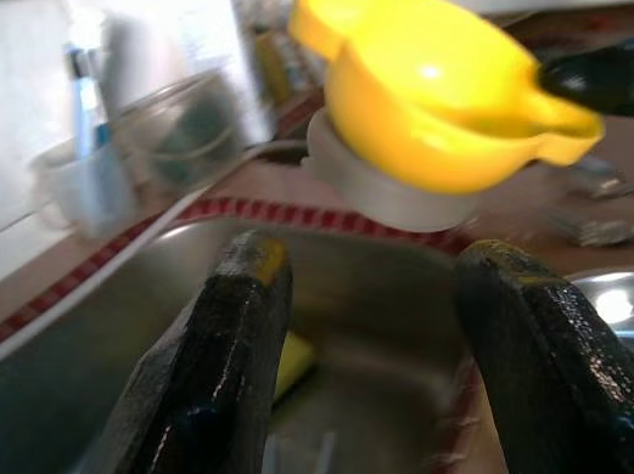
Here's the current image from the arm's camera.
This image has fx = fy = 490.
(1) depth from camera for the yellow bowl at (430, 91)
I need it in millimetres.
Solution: Around 287 mm.
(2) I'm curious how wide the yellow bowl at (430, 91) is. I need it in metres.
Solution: Around 0.140 m.
